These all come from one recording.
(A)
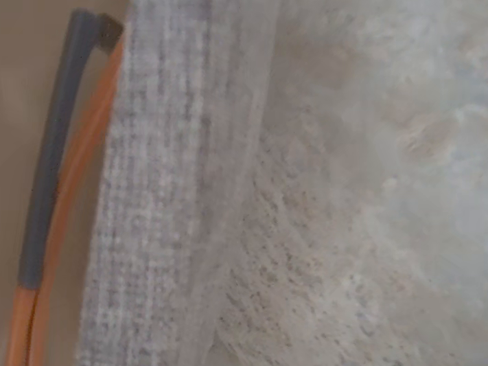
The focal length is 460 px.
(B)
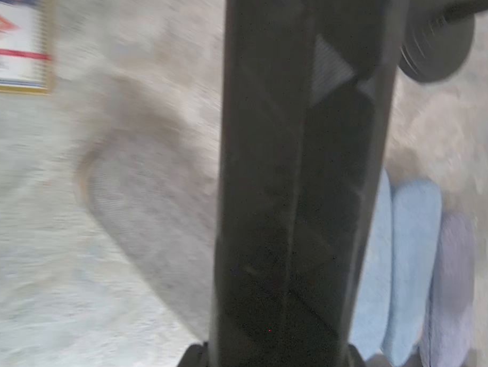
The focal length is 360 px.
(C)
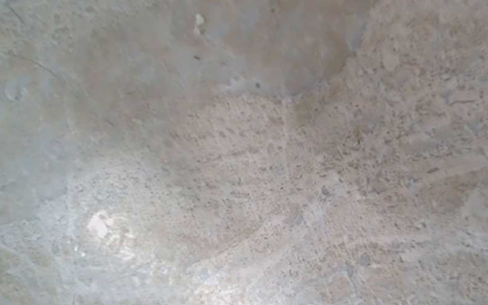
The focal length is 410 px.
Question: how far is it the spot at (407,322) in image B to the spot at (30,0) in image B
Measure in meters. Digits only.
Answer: 0.347

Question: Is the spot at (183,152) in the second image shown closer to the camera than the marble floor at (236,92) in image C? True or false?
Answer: False.

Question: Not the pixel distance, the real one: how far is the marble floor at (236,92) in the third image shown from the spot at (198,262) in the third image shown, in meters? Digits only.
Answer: 0.055

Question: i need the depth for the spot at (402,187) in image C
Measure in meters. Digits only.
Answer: 0.130

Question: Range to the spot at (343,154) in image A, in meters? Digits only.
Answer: 0.119

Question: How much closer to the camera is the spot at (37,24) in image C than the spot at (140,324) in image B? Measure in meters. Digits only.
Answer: 0.128

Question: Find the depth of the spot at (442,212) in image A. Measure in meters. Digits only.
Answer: 0.111

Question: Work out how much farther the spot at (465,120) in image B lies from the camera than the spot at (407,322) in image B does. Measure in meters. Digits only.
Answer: 0.049

